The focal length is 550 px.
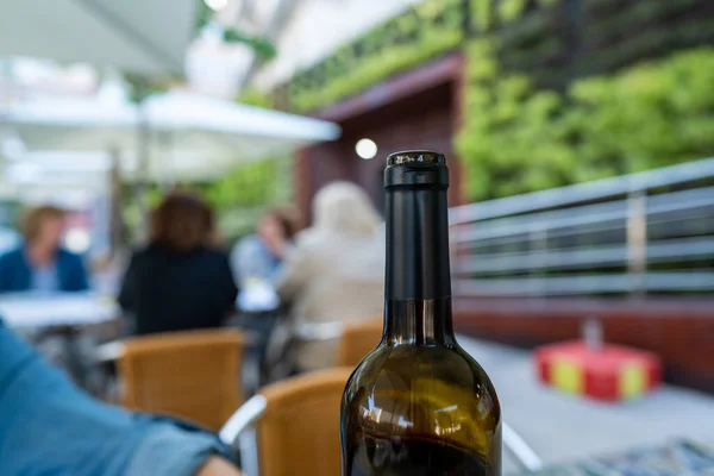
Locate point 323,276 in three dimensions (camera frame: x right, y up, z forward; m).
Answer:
(-0.17, -0.20, 2.80)

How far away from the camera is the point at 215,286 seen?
2865 millimetres

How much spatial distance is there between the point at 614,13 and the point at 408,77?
288 cm

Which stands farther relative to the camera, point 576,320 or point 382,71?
point 382,71

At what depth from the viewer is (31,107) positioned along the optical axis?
13.8 ft

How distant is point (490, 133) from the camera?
260 inches

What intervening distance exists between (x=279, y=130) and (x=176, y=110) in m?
0.84

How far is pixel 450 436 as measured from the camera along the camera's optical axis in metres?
0.43

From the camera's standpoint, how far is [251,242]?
4984mm

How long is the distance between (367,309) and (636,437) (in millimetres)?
1624

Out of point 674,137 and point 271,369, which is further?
point 674,137

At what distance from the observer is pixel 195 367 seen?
2.10 metres

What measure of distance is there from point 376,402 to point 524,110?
6.39 m

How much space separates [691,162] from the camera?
472 cm

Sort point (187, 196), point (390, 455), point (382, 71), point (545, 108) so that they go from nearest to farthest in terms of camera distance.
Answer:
point (390, 455)
point (187, 196)
point (545, 108)
point (382, 71)

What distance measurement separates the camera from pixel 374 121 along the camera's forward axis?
28.7 feet

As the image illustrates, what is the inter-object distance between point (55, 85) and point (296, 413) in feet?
64.2

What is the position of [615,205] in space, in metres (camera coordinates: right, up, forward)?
(2.43, 0.31, 5.13)

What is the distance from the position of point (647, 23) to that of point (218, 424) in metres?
5.27

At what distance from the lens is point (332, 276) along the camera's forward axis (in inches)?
109

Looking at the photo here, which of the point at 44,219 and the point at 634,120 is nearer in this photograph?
the point at 44,219

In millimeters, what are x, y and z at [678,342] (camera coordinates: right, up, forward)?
(2213, -716, 3758)

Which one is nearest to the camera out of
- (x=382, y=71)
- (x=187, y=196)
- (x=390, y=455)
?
(x=390, y=455)
